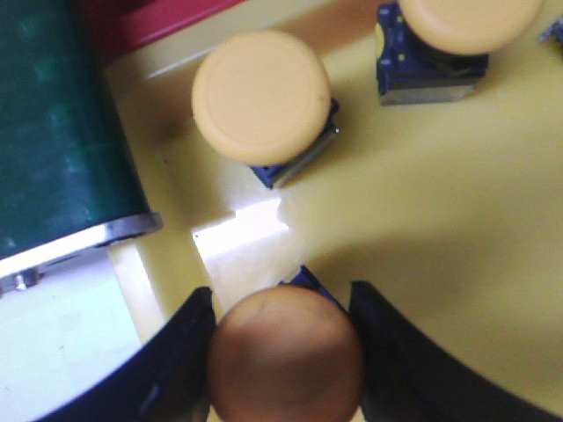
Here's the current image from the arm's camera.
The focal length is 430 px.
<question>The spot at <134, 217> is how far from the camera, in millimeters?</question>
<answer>133 millimeters</answer>
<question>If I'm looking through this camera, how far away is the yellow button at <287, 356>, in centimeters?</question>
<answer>9.4 centimeters</answer>
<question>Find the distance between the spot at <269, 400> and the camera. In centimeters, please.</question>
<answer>9.2 centimeters</answer>
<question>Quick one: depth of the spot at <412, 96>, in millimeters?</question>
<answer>173 millimeters</answer>
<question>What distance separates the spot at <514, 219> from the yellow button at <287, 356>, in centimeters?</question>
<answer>13.3 centimeters</answer>
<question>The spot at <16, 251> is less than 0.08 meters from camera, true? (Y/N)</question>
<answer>N</answer>
